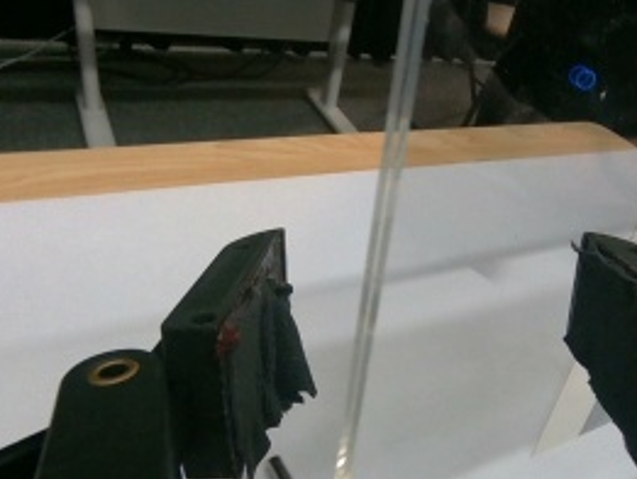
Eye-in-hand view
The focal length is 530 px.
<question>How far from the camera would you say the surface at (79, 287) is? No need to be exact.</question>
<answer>Roughly 10 inches</answer>
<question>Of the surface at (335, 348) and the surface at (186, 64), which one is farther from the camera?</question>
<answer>The surface at (186, 64)</answer>
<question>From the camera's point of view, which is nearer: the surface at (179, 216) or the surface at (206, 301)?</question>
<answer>The surface at (206, 301)</answer>
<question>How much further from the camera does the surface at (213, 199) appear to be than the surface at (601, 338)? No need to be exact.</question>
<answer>Roughly 10 inches</answer>
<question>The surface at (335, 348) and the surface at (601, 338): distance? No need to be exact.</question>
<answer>Roughly 7 inches</answer>
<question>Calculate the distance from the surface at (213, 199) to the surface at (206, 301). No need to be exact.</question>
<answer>Roughly 10 inches</answer>
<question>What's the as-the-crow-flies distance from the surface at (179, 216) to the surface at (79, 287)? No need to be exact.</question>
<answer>Roughly 3 inches</answer>
